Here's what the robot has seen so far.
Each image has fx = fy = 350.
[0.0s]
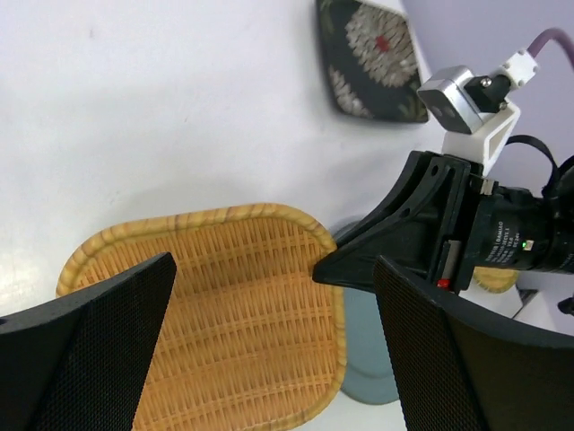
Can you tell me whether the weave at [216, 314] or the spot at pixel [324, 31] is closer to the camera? weave at [216, 314]
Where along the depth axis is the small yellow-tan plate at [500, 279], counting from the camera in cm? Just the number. 57
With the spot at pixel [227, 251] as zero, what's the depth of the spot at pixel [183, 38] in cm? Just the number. 14
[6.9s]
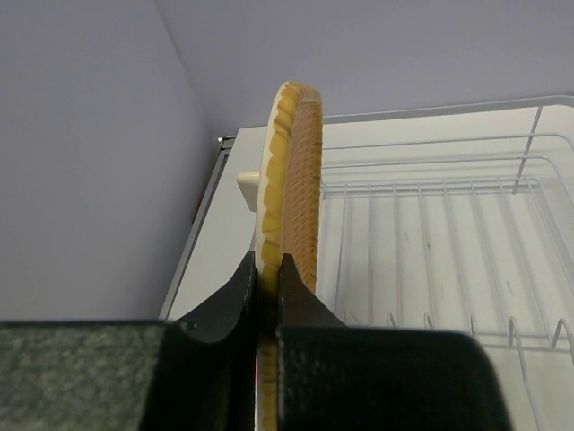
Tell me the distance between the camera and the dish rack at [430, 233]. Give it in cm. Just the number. 41
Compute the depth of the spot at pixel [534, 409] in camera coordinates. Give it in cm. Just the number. 27
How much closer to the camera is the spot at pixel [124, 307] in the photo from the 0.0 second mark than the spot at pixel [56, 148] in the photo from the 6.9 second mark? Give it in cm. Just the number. 23
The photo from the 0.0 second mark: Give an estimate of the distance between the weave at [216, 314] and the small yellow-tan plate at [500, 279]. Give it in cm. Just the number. 51
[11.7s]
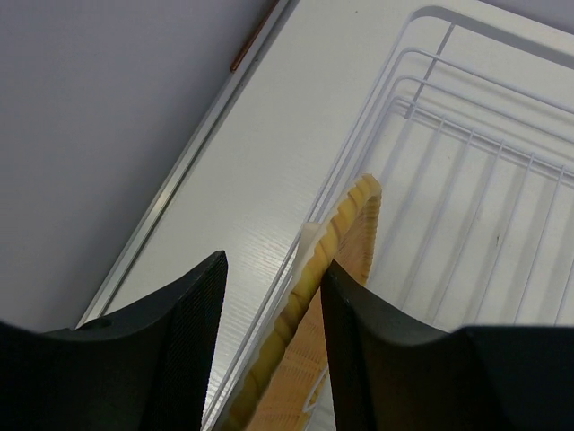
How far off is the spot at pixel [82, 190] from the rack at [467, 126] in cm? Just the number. 37
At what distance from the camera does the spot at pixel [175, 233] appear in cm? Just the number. 34
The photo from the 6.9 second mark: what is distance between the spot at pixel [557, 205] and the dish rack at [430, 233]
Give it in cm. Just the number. 15
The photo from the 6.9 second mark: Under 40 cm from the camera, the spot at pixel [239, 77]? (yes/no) no
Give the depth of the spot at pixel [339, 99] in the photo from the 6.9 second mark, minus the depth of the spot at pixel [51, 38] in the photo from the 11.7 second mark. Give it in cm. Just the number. 36
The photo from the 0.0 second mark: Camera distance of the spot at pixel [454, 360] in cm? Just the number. 8
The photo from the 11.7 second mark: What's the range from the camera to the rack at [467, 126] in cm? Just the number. 36
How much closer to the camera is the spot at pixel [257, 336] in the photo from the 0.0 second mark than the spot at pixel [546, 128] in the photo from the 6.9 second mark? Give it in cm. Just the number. 20
